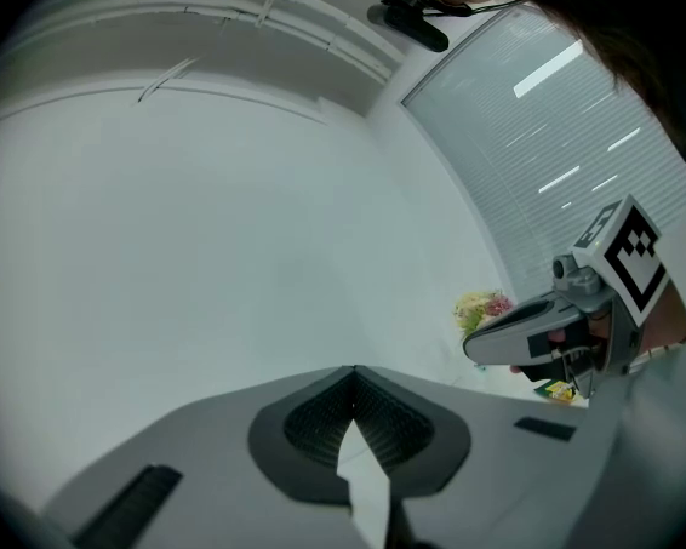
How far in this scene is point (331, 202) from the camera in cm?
61.6

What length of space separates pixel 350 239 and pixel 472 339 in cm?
50.4

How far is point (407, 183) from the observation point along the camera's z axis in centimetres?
90.2

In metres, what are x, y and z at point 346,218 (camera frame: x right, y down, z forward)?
(0.010, -0.195, 0.624)

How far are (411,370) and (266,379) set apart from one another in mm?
439

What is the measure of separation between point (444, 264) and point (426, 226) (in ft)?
0.70

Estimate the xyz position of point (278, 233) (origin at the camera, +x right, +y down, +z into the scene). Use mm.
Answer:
(-172, -110, 470)

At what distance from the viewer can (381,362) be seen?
1.585ft

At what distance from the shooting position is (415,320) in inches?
24.43

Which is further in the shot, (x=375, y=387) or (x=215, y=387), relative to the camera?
(x=215, y=387)

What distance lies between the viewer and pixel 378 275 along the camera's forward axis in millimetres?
605

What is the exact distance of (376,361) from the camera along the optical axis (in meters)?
0.48

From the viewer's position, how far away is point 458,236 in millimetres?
691

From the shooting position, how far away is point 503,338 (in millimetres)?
110

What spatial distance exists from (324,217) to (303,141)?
1.350 feet

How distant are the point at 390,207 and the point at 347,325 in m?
0.60

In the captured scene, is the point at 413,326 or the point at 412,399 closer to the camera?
the point at 412,399

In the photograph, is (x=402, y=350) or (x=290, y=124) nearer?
(x=402, y=350)

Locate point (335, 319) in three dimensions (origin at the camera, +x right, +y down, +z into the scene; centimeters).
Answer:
(-2.1, 11.6, 46.4)

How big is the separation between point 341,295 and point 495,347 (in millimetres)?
405

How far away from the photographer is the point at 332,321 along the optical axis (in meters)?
0.46

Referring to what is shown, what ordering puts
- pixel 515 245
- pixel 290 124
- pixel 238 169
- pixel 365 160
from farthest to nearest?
pixel 365 160 > pixel 290 124 > pixel 515 245 > pixel 238 169

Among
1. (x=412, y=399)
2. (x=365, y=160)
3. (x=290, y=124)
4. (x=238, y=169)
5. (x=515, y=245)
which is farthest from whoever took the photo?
(x=365, y=160)
